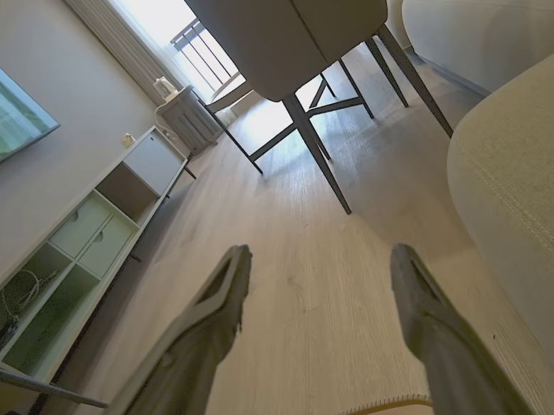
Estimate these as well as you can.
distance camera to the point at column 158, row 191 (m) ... 2.39
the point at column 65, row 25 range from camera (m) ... 3.35
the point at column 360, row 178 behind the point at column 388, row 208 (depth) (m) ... 0.23
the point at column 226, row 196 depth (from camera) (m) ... 2.09
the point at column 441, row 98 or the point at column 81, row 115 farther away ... point at column 81, row 115
